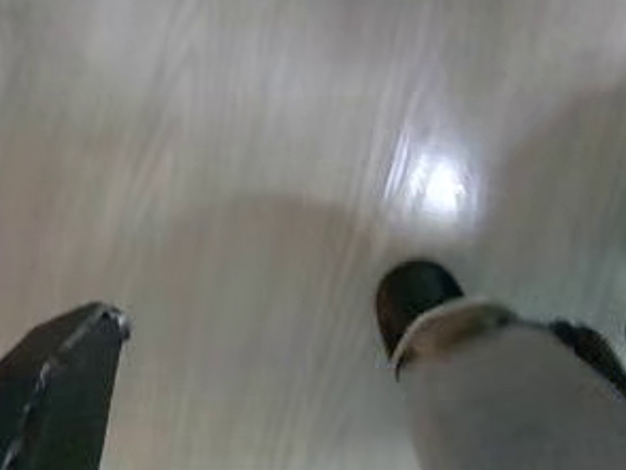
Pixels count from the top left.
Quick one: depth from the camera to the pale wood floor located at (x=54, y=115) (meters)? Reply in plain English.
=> The distance between the lens and the pale wood floor located at (x=54, y=115) is 0.625 m.
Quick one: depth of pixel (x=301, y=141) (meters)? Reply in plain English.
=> The distance between the lens and pixel (x=301, y=141) is 0.628 m.
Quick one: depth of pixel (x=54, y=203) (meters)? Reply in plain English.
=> The distance between the lens and pixel (x=54, y=203) is 0.633 m.
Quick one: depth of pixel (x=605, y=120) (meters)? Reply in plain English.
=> The distance between the lens and pixel (x=605, y=120) is 0.629 m.
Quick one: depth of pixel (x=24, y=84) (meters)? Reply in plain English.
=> The distance between the lens and pixel (x=24, y=84) is 0.622 m.
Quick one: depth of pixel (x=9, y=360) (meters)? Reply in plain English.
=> The distance between the lens and pixel (x=9, y=360) is 0.090 m.
